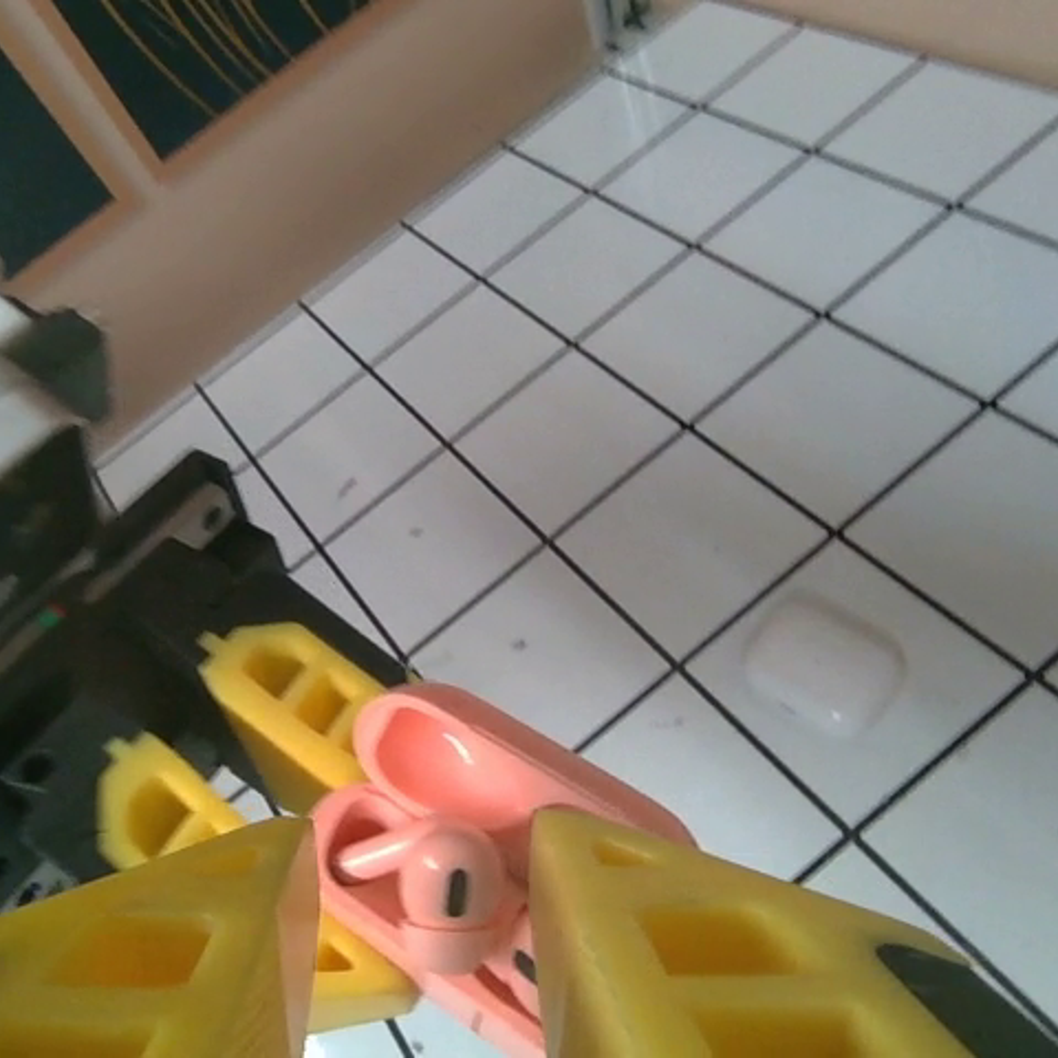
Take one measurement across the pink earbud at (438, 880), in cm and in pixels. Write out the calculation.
Actual span ~ 1.6 cm
Opposite edges: (403, 914), (486, 837)
Span in pixels = sqrt((486 - 403)**2 + (914 - 837)**2) = 113 px
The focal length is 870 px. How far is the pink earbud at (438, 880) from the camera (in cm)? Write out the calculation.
Depth = focal length * actual span / span in pixels = 870 * 1.6 / 113 = 12.3 cm
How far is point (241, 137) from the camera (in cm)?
64.4
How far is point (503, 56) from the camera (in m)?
0.719
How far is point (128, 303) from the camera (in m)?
0.669
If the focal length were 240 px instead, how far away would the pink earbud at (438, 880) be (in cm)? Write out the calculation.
Depth = focal length * actual span / span in pixels = 240 * 1.6 / 113 = 3.4 cm
